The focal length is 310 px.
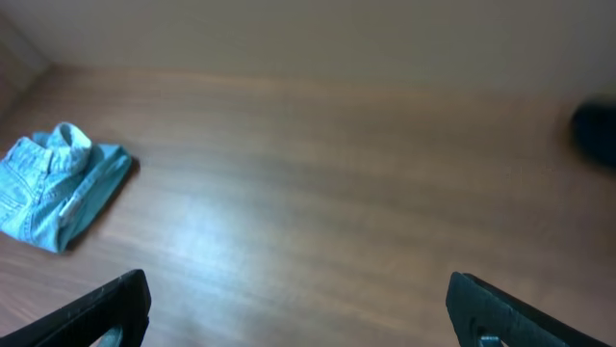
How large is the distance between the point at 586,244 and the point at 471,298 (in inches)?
15.71

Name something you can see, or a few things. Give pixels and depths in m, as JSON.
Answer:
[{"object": "table", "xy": [298, 308], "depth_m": 0.385}]

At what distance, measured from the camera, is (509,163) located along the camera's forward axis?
0.430m

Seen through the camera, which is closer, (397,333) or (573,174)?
(397,333)

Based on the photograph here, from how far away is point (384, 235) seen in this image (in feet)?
1.352

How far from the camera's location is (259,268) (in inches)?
16.65

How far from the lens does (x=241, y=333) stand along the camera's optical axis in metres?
0.384

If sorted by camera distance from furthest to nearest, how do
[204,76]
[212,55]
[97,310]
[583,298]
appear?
[204,76] > [212,55] > [583,298] > [97,310]

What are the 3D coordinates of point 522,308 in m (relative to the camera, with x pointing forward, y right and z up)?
(0.069, 0.048, -0.030)

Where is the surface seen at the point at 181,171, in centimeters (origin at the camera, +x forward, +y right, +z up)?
(54.2, -21.5, 0.3)

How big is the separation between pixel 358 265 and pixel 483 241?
15.7 centimetres

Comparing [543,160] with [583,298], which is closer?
[583,298]

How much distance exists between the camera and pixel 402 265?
388 mm

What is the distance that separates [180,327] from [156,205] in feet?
0.662

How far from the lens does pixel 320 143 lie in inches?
20.20

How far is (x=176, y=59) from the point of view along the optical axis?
668mm

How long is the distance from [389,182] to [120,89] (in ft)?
2.086

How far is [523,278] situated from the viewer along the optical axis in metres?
0.354
